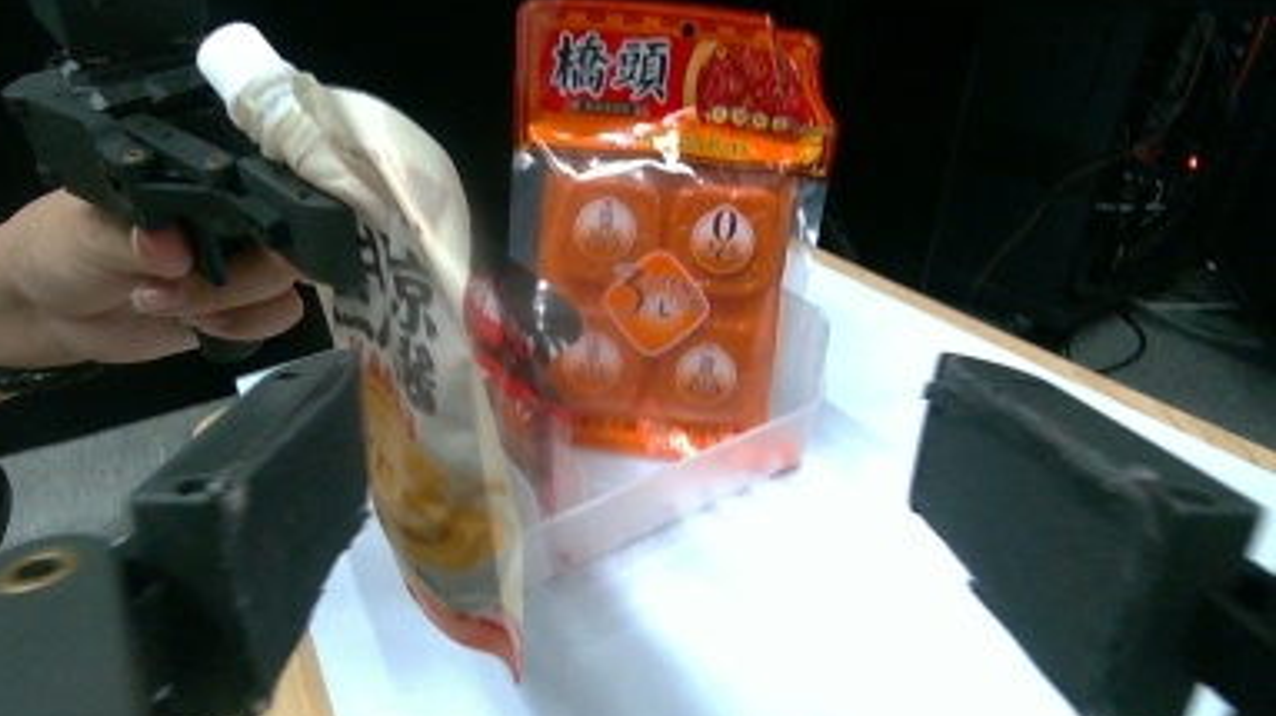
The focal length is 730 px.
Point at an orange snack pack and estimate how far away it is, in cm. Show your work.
Location: (674, 121)
Edges: (513, 225), (806, 232)
Size in pixels = √((806 - 513)² + (232 - 225)²) = 293 px
Real size ≈ 17.3 cm
Depth = focal length × real size / size in pixels = 730 × 17.3 / 293 = 43.1 cm
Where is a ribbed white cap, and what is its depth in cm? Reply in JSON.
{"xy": [238, 54], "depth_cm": 16.9}
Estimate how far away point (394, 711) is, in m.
0.319
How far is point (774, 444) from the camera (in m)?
0.406
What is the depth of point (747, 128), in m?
0.413
